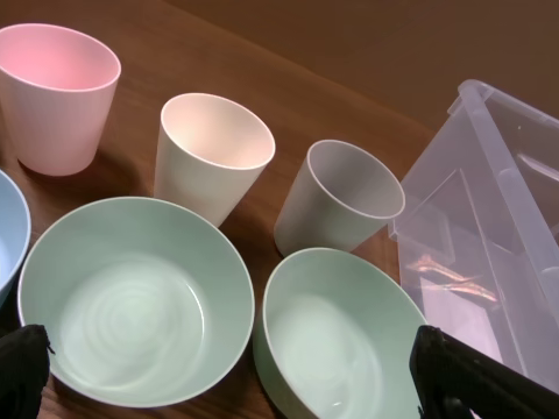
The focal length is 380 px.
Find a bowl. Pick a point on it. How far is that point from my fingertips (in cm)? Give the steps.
Where the fingertips would meet: at (229, 344), depth ≈ 9.5 cm
Bowl: at (136, 285), depth ≈ 24.3 cm
Forward = object depth − fingertip depth = 24.3 − 9.5 = 14.8 cm
Right of the fingertips ≈ -6.1 cm
Down from the fingertips ≈ 1.5 cm
Straight-line distance = √(forward² + right² + down²) = √(14.8² + (-6.1)² + 1.5²) = 16.1 cm
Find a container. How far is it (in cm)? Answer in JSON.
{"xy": [496, 231], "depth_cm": 23.4}
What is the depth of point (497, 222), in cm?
23.5
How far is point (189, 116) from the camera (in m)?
0.267
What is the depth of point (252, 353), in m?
0.240
